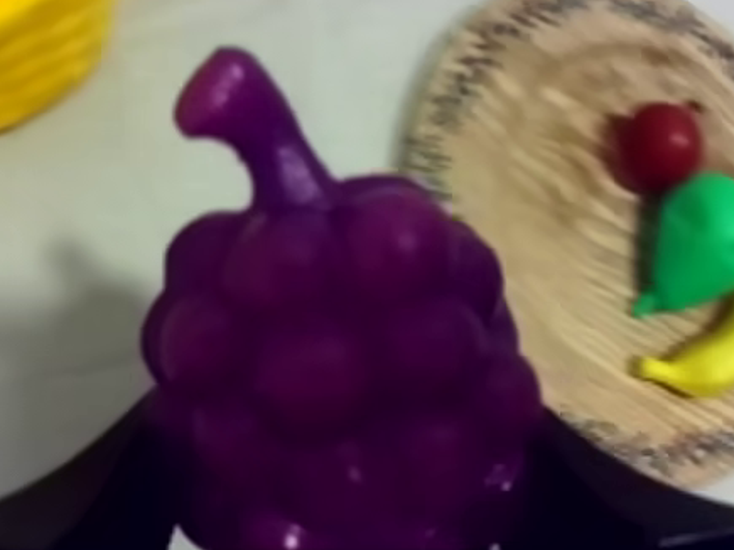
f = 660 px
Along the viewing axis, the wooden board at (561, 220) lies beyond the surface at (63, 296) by 5.1 centimetres.
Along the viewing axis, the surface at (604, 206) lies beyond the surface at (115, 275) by 5.2 centimetres.
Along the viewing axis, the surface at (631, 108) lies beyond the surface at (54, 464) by 8.9 centimetres.
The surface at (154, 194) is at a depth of 32.6 centimetres.
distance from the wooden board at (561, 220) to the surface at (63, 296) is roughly 27.4 centimetres
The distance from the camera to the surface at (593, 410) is 34.1 centimetres.
